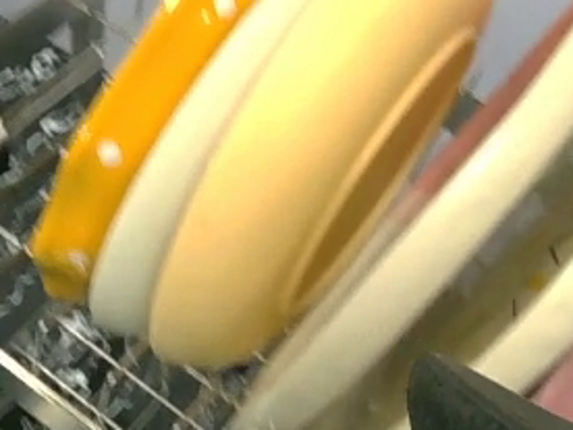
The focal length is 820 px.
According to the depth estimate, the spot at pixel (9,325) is 0.685 metres from the camera.
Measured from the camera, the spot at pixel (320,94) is 0.219 metres away.
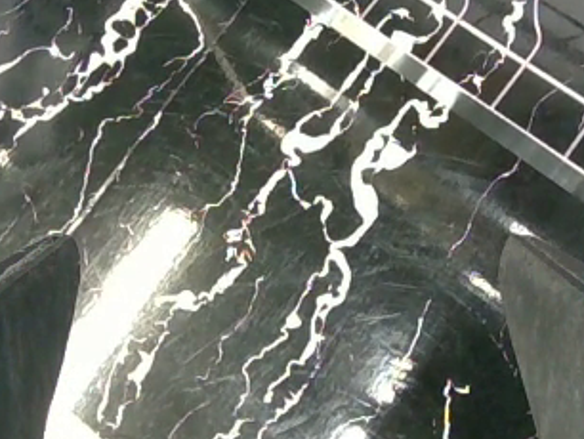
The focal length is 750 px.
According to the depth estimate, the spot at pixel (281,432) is 0.367 metres from the camera.
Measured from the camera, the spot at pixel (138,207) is 0.404 metres away.
